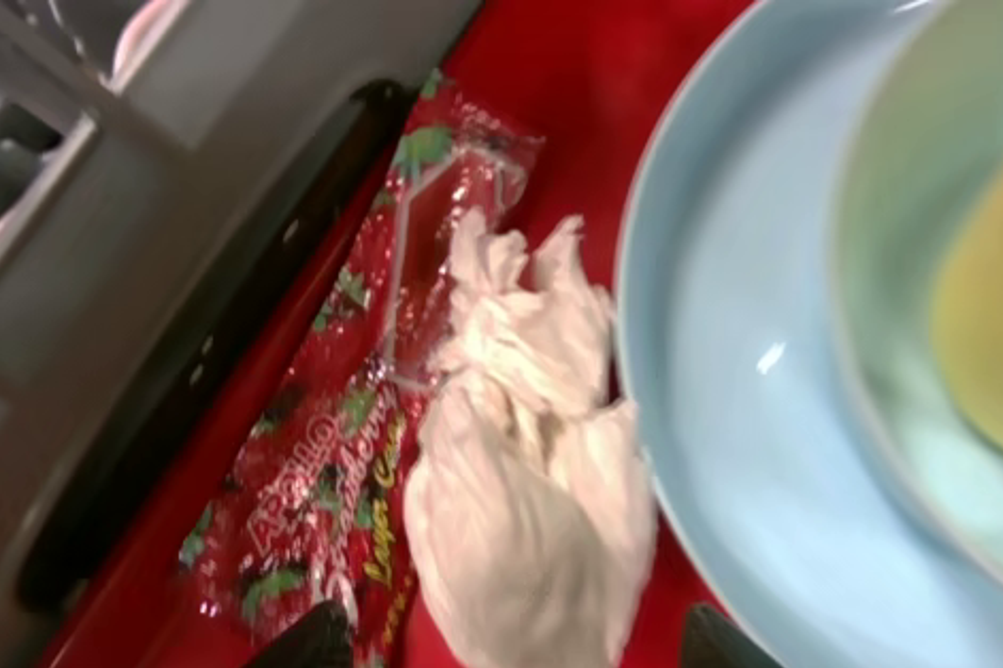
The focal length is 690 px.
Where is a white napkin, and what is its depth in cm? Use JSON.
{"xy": [531, 520], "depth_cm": 11.7}
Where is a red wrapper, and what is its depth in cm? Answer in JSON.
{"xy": [294, 543], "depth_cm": 15.2}
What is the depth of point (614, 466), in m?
0.12
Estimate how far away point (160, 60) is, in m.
0.12
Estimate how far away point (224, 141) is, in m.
0.14
